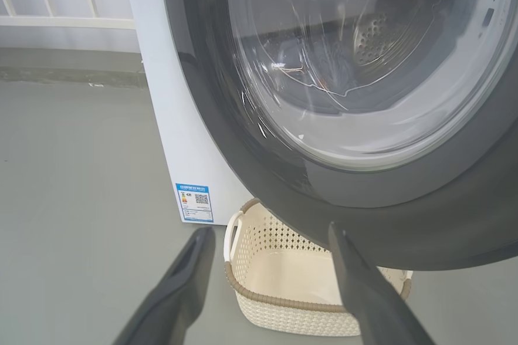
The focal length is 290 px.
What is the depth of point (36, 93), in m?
1.090
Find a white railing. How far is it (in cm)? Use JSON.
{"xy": [10, 20], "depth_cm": 103.2}
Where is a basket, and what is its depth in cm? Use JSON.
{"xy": [278, 264], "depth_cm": 58.1}
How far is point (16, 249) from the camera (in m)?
0.572
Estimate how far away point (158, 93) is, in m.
0.433
